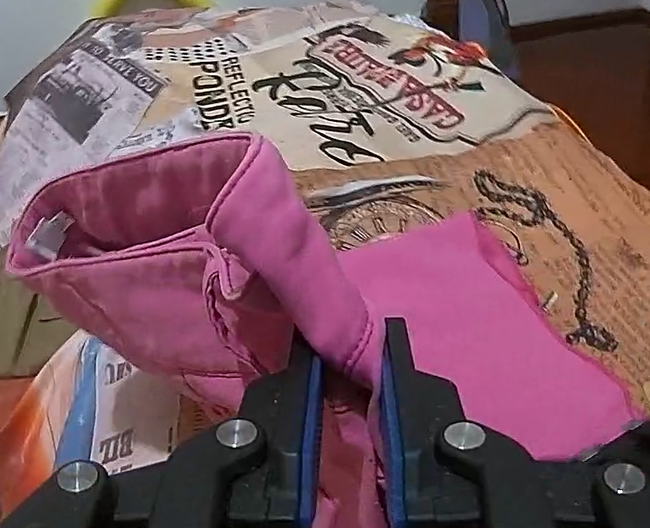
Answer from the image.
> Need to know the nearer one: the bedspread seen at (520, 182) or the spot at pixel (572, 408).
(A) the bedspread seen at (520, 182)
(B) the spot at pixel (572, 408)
(B) the spot at pixel (572, 408)
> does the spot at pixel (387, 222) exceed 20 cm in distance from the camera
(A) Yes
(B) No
(A) Yes
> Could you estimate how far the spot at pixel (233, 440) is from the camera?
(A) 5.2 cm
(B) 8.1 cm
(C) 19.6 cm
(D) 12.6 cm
(B) 8.1 cm
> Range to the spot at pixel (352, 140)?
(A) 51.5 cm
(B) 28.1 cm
(A) 51.5 cm
